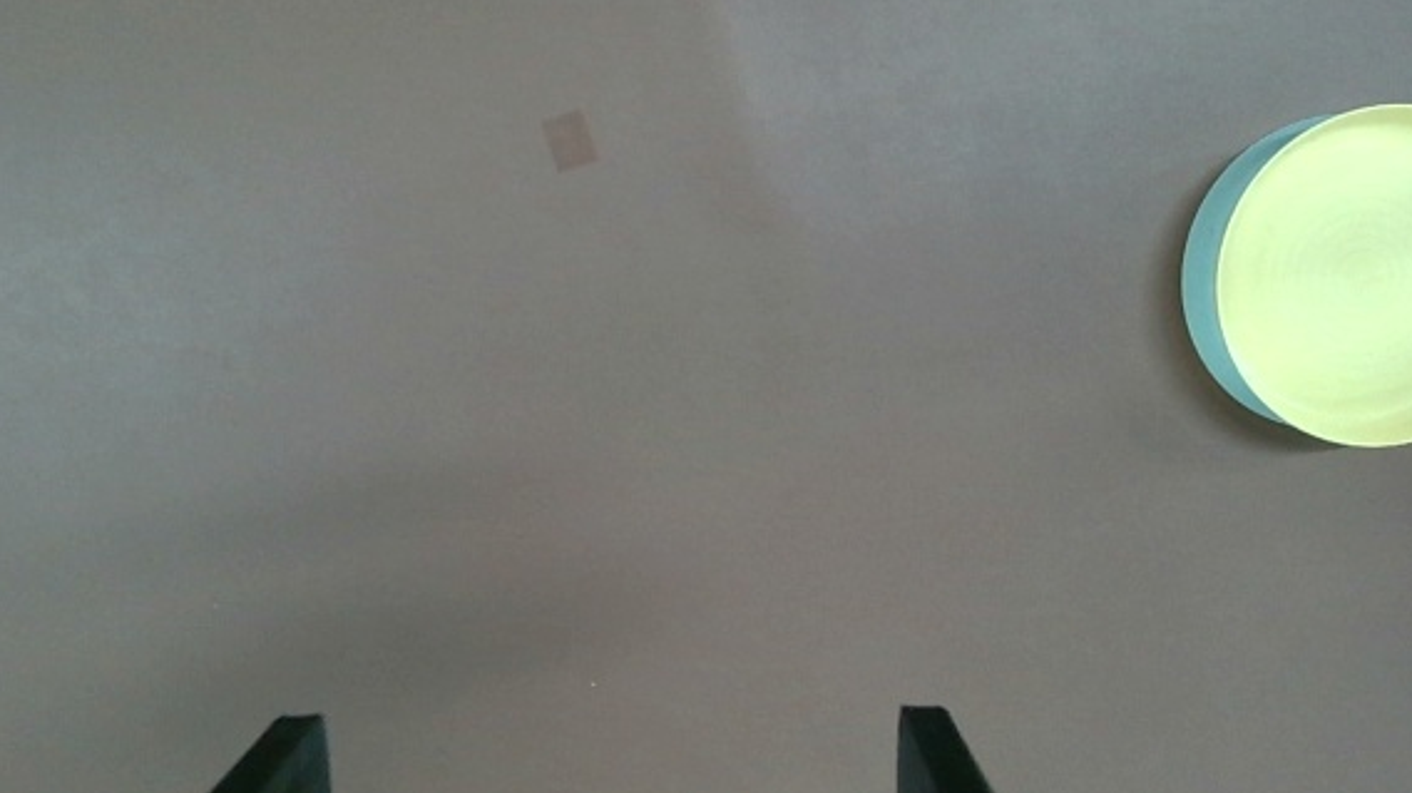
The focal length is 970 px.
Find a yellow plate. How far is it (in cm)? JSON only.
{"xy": [1343, 254], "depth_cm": 54.7}
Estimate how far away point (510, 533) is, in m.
0.563
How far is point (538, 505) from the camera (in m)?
0.562
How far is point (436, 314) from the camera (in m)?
0.550
